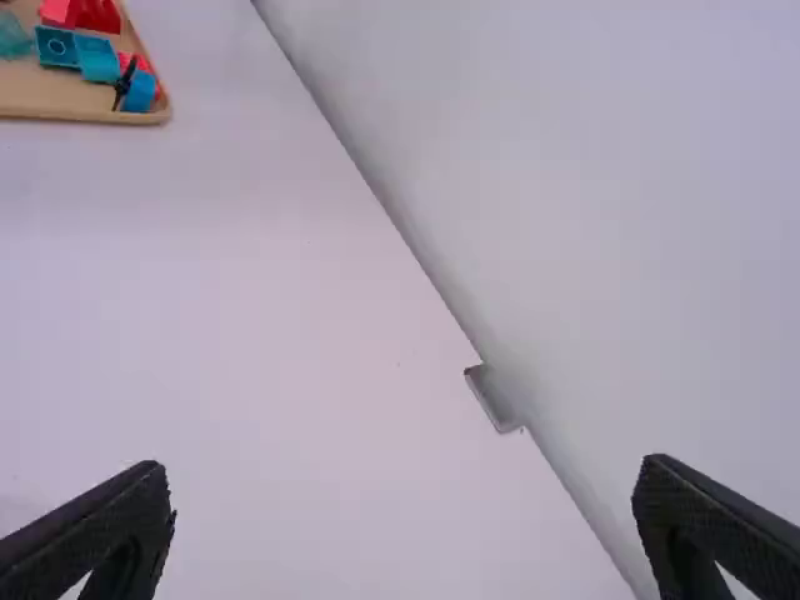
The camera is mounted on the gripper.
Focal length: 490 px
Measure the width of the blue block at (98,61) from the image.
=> Approximately 0.03 m
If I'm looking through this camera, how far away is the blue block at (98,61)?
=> Approximately 0.46 m
